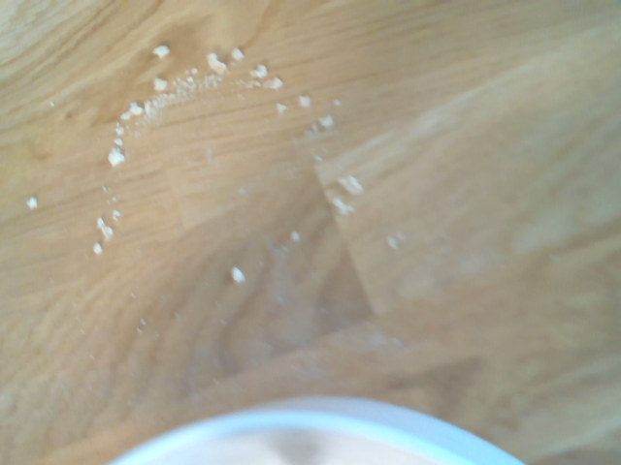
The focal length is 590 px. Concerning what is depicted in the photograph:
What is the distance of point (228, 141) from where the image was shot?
20.0 centimetres

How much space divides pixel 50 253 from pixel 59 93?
2.43 inches

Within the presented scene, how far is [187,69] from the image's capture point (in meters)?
0.210

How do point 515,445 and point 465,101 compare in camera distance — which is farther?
point 465,101

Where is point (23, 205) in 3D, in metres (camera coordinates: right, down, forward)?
(-0.107, -0.008, 0.221)

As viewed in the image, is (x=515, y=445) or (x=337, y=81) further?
(x=337, y=81)

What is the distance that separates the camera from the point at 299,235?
18.7cm

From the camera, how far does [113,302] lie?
0.665 feet

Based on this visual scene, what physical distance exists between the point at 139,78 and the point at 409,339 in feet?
0.439

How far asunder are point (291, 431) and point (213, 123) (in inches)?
4.11

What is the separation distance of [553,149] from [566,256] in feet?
0.101

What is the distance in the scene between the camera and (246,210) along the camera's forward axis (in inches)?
7.63

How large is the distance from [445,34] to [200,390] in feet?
0.446

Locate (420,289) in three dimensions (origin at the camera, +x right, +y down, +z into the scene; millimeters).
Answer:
(32, 18, 173)

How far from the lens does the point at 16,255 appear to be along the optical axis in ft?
0.716

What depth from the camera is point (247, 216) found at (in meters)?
0.193

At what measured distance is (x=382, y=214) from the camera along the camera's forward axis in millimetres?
180

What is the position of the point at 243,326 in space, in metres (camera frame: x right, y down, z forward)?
(-0.022, 0.032, 0.187)

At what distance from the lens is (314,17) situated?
199mm

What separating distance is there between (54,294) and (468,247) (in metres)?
0.143

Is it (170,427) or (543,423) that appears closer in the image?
(543,423)
